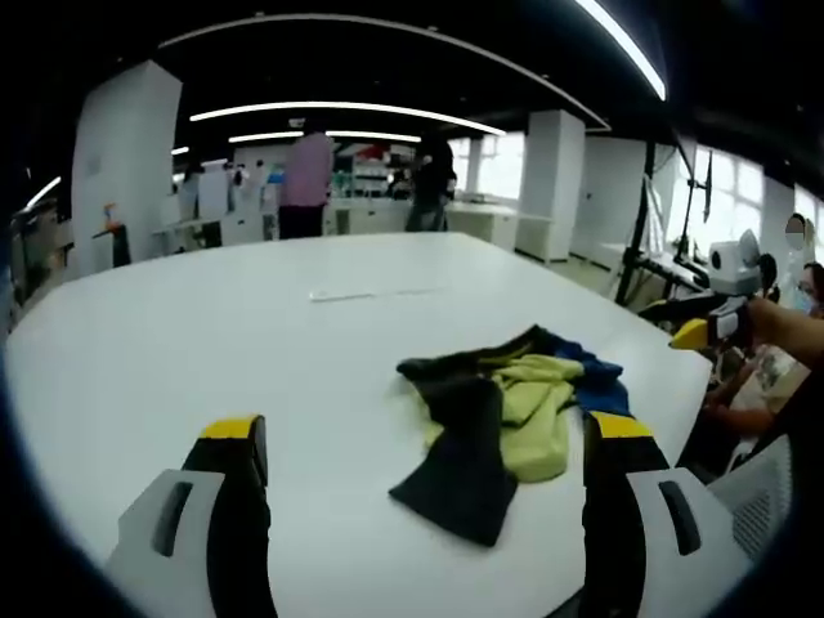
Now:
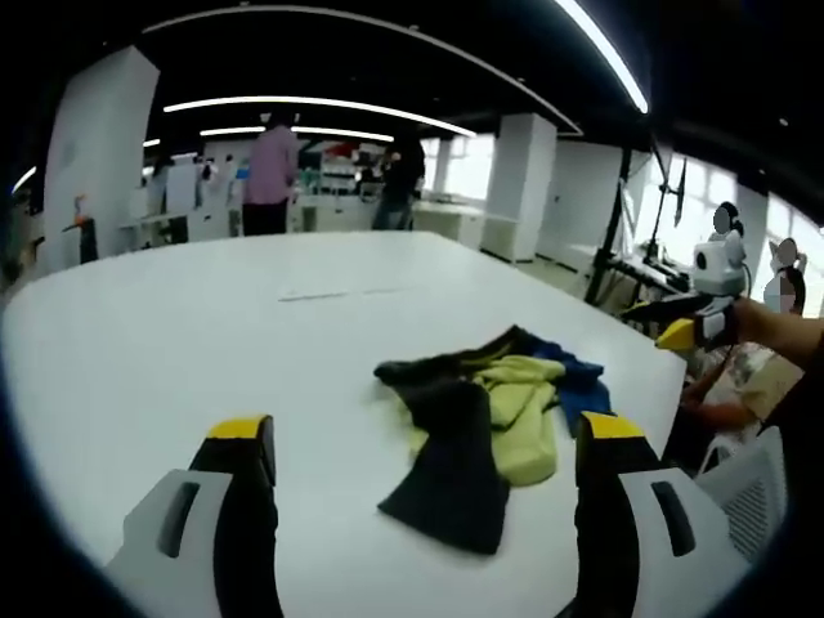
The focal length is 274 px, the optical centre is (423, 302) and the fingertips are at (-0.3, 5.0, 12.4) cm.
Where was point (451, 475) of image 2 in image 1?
[460, 467]
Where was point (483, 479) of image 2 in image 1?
[490, 474]
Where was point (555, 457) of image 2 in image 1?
[566, 456]
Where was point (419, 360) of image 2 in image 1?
[438, 357]
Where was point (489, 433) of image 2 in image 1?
[499, 429]
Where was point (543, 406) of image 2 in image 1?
[559, 405]
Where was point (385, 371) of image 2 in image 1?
[408, 367]
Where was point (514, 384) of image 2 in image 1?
[532, 382]
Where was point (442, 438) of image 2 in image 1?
[457, 432]
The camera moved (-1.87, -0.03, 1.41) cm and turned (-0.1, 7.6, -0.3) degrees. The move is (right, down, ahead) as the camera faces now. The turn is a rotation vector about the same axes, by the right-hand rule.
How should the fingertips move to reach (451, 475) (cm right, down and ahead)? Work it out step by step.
Match in image 1: (460, 467)
Lens distortion: large, but it has little effect on this depth
With the camera's turn undone = (460, 467) rotated by (0.1, -7.6, 0.3) degrees = (423, 465)
Disparity in x = 423 - 451 = -28 px
Pixels from centre = 423 - 423 = 0 px
Depth = (focal length × move right - pixels from centre × move ahead) / disparity = (274 × (-1.87) - 0 × 1.41) / (-28) = (-512.38 - 0) / (-28) = -512.38 / (-28) = 18.3 cm
Right of the camera ≈ 2.2 cm
Down from the camera ≈ 13.6 cm
From the fingertips = (right, down, depth) - fingertips = (2.2, 13.6, 18.3) - (-0.3, 5.0, 12.4) = (2.5, 8.6, 5.9) cm
Between the fingers? no
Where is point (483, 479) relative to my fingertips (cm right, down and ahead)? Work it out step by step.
Match in image 1: (490, 474)
Lens distortion: large, but it has little effect on this depth
With the camera's turn undone = (490, 474) rotated by (0.1, -7.6, 0.3) degrees = (452, 470)
Disparity in x = 452 - 483 = -31 px
Pixels from centre = 452 - 423 = 29 px
Depth = (focal length × move right - pixels from centre × move ahead) / disparity = (274 × (-1.87) - 29 × 1.41) / (-31) = (-512.38 - 40.89) / (-31) = -553.27 / (-31) = 17.8 cm
Right of the camera ≈ 4.7 cm
Down from the camera ≈ 13.8 cm
From the fingertips = (right, down, depth) - fingertips = (4.7, 13.8, 17.8) - (-0.3, 5.0, 12.4) = (5.0, 8.8, 5.4) cm
Between the fingers? no
